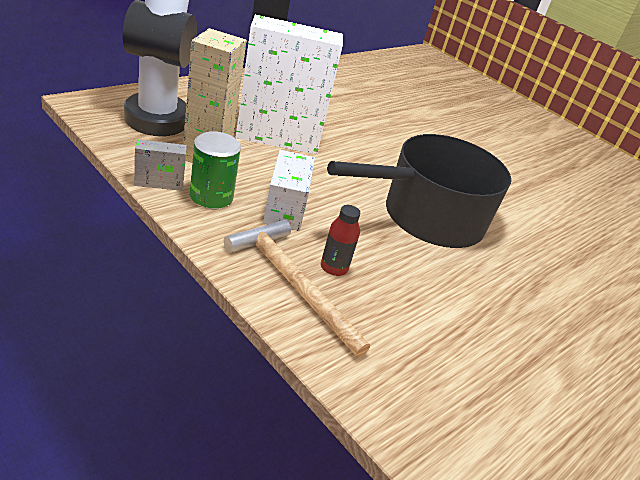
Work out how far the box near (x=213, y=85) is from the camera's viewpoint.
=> 101.3 cm
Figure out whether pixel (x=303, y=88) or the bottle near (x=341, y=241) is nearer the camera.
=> The bottle near (x=341, y=241)
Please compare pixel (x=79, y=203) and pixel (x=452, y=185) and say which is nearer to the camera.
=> Pixel (x=452, y=185)
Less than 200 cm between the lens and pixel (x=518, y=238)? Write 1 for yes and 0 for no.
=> 1
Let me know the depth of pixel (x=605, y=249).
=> 117.4 cm
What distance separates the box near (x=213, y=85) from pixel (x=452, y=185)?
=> 50.2 cm
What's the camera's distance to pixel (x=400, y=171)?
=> 100.7 cm
